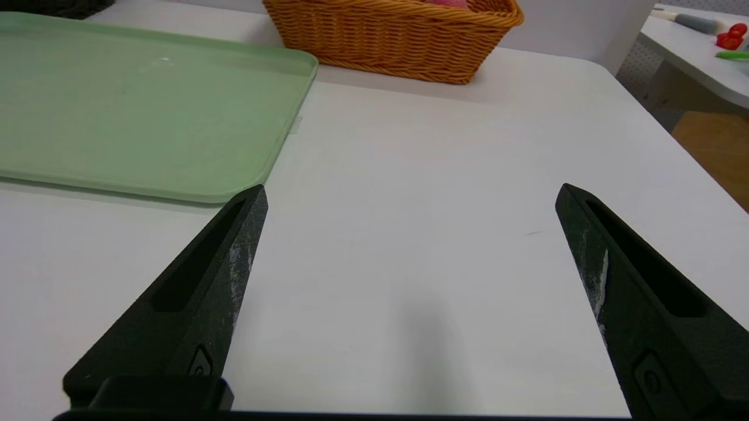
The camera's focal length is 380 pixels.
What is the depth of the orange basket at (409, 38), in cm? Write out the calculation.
Physical size ≈ 23.9 cm
Opposite edges: (284, 42), (498, 42)
Size in pixels = 498 - 284 = 214 px
Distance = focal length * physical size / size in pixels = 380 * 23.9 / 214 = 42.4 cm
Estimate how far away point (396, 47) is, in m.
0.418
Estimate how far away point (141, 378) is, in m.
0.058
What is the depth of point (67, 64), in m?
0.380
